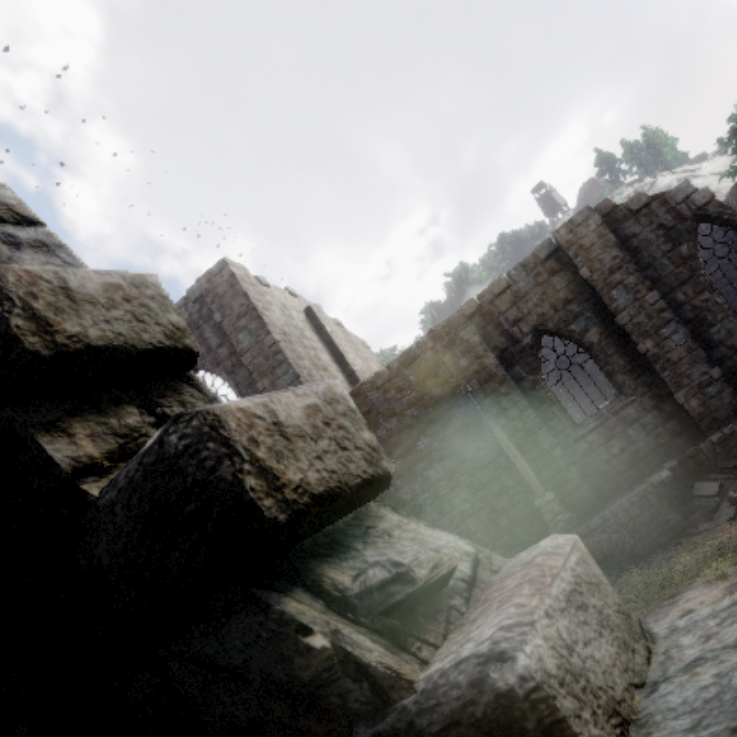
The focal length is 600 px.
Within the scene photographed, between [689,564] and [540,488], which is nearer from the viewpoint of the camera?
[689,564]

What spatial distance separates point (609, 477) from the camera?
15940 millimetres

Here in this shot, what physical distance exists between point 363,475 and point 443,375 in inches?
622

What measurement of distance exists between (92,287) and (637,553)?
14494mm

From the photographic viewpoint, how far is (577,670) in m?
1.42

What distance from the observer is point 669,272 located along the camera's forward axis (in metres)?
15.7

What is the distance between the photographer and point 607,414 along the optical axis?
52.7 feet

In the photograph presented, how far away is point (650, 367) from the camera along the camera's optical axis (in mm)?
15716

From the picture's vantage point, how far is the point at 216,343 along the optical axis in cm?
2034

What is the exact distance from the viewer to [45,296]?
91.3 inches

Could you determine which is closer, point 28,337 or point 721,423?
point 28,337

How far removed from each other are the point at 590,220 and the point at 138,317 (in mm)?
15877

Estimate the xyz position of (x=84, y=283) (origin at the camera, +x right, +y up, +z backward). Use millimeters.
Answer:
(-1075, 319, -2493)

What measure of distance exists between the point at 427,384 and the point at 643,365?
20.5 feet

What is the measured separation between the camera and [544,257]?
55.2ft

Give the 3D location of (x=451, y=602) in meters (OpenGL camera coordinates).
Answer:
(0.26, -0.74, -1.84)

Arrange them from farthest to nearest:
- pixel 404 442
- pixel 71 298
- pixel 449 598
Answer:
pixel 404 442
pixel 71 298
pixel 449 598

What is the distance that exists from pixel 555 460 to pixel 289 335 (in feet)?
31.7

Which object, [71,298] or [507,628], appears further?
[71,298]

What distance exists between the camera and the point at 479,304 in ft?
57.1

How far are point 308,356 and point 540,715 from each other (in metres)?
20.6

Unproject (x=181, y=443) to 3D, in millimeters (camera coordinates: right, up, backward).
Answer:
(-511, -214, -1743)

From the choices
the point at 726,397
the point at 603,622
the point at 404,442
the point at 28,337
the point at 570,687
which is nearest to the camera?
the point at 570,687
